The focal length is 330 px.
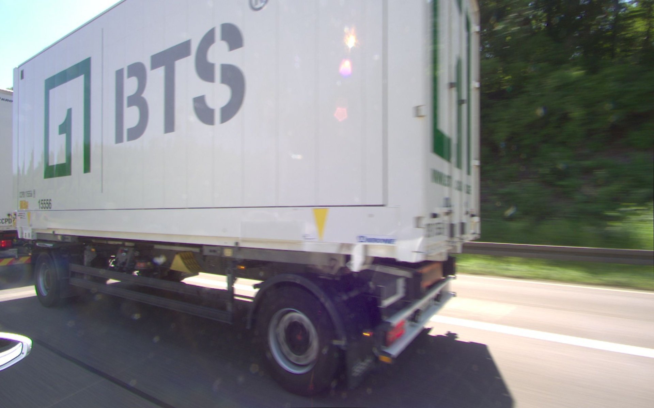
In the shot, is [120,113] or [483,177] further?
[120,113]

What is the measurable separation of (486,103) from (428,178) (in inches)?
21.0

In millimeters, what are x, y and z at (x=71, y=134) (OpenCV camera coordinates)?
(-3703, -1060, 4827)

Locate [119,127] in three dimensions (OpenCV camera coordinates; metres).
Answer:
(-2.56, -0.99, 4.12)

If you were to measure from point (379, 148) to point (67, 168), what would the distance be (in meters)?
4.89

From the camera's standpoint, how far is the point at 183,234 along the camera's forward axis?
3449 mm

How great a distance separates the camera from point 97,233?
178 inches

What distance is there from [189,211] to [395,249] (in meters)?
2.21

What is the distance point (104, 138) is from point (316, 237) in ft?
11.4

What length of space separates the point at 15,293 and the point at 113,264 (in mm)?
3787

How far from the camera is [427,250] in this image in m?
2.15

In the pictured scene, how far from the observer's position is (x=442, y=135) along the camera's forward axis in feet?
6.97

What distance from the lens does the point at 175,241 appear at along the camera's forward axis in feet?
11.8

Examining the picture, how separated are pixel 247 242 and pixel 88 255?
340 centimetres

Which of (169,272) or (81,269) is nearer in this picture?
(169,272)

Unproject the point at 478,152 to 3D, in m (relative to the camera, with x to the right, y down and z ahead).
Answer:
(0.91, -0.34, 2.01)

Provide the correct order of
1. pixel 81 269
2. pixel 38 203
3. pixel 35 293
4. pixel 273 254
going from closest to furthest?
pixel 273 254
pixel 81 269
pixel 38 203
pixel 35 293

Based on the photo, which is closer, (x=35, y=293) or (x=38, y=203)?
(x=38, y=203)

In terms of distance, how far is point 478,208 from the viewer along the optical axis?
6.53 ft

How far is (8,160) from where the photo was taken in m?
6.64

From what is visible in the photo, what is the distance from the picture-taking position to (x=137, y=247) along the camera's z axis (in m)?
4.93

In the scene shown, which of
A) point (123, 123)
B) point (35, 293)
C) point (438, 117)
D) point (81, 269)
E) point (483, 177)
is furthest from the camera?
point (35, 293)

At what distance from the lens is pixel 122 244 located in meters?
5.23
